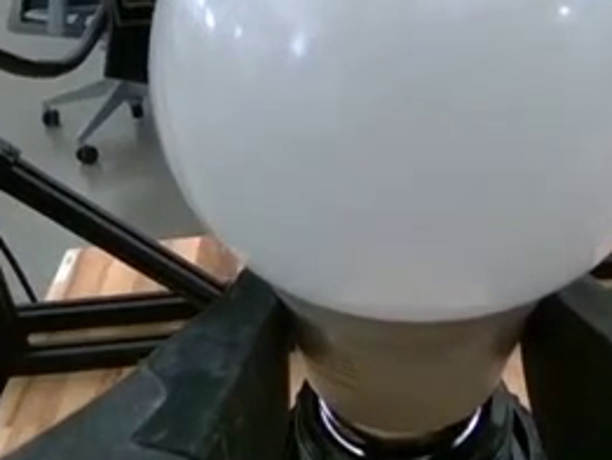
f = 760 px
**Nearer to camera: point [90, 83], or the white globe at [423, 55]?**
white globe at [423, 55]

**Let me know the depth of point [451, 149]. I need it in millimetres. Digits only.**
69

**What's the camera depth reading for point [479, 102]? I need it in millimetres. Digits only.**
68

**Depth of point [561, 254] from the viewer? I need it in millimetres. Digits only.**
74

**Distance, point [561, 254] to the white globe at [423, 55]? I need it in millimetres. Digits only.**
24

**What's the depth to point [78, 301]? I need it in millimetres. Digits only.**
691

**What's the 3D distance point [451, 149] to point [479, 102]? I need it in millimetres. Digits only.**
5

